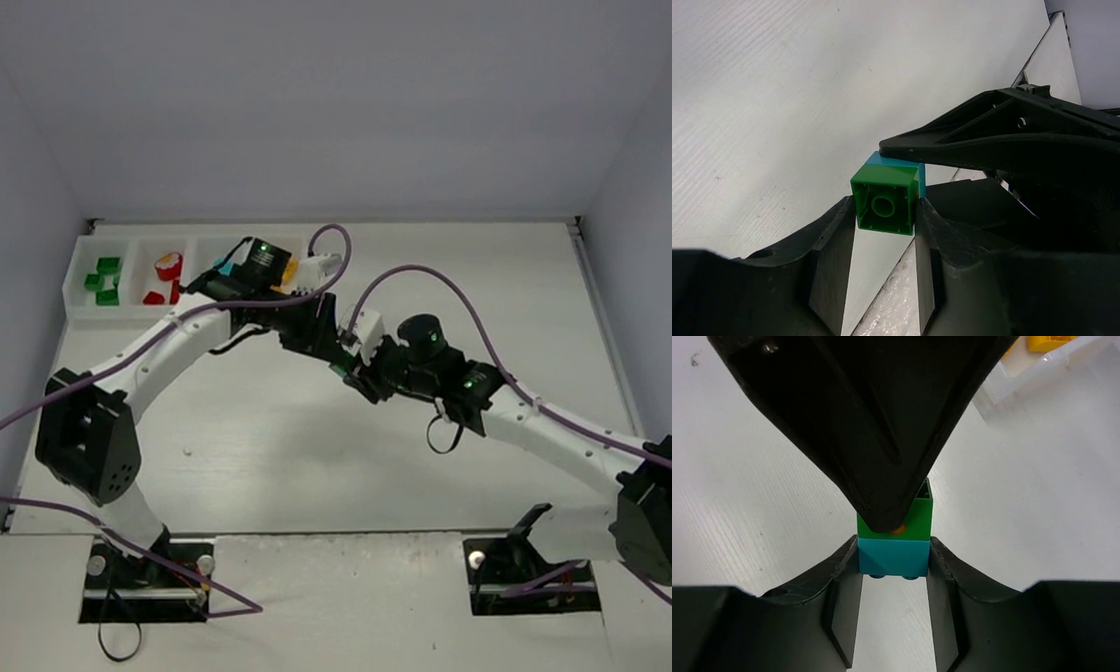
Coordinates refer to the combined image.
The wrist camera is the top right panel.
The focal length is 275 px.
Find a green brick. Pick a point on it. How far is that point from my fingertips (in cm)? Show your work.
Where the fingertips would meet: at (883, 203), depth ≈ 14.9 cm
Green brick: at (884, 193), depth ≈ 14.2 cm
Forward = object depth − fingertip depth = 14.2 − 14.9 = -0.7 cm
Right of the fingertips ≈ 0.1 cm
Down from the fingertips ≈ -0.6 cm
Straight-line distance = √(forward² + right² + down²) = √((-0.7)² + 0.1² + (-0.6)²) = 0.9 cm
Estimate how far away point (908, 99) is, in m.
0.36
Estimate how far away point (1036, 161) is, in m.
0.11
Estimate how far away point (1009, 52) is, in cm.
48.2
